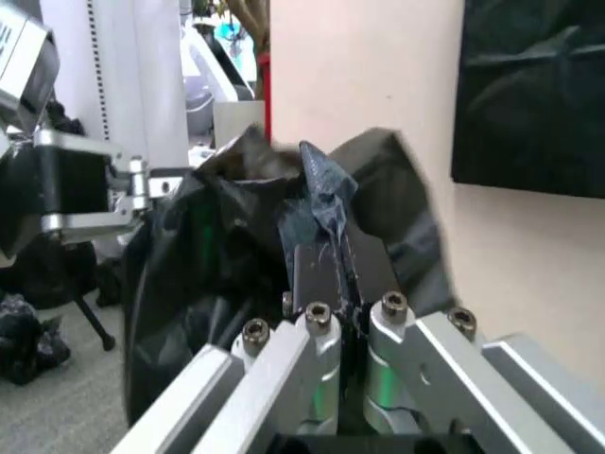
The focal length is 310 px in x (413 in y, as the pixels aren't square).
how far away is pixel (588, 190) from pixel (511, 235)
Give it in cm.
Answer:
10.1 cm
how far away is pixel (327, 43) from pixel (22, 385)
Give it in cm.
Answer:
88.7 cm
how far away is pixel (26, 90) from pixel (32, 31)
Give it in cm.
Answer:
2.5 cm
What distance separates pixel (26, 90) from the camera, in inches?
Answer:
6.4 in
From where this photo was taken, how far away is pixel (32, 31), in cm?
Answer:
16.6 cm
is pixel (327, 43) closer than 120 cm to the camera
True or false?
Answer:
True
